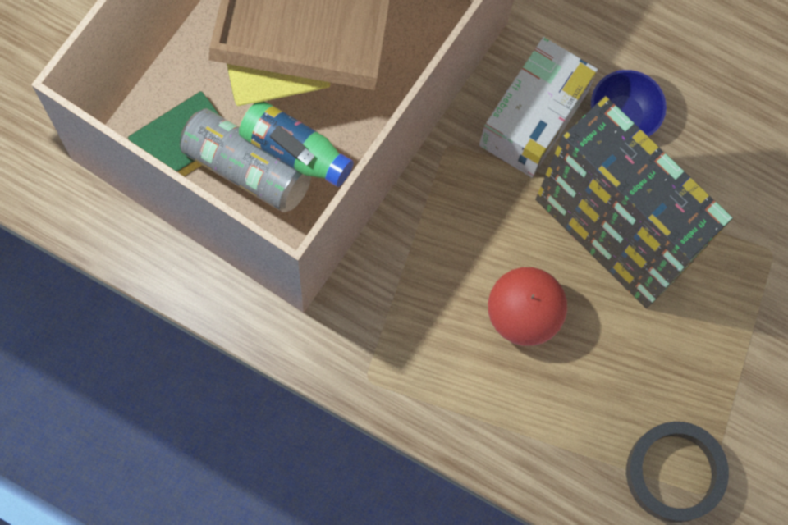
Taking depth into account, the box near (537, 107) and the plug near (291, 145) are 0.27 meters apart.
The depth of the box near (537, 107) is 1.56 meters.
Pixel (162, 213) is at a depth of 1.56 meters.
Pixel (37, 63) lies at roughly 1.63 meters from the camera.
